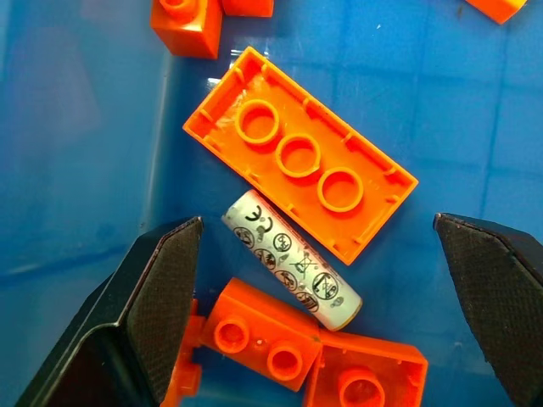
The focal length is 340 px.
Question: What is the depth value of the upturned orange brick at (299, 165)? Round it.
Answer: 10 cm

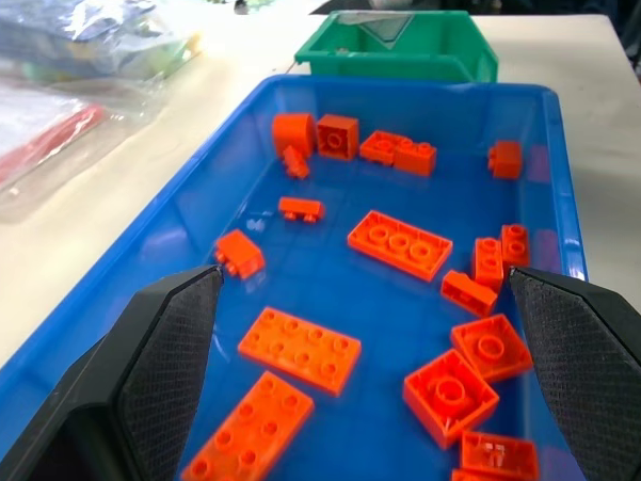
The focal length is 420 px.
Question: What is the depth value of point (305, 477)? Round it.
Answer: 18 cm

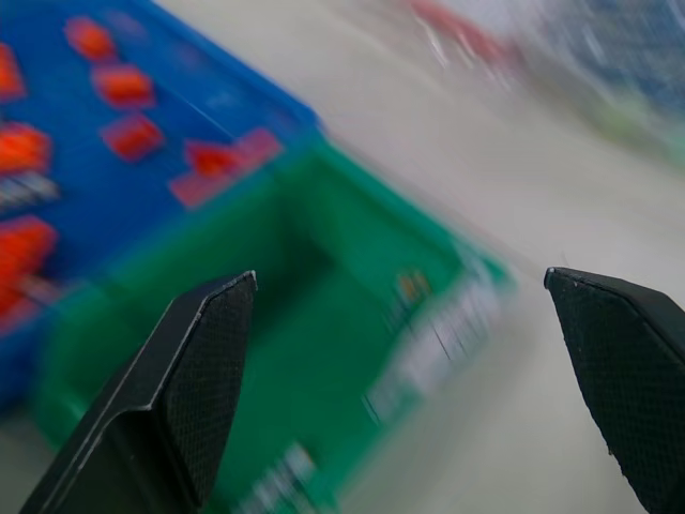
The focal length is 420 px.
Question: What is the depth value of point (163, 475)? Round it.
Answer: 6 cm

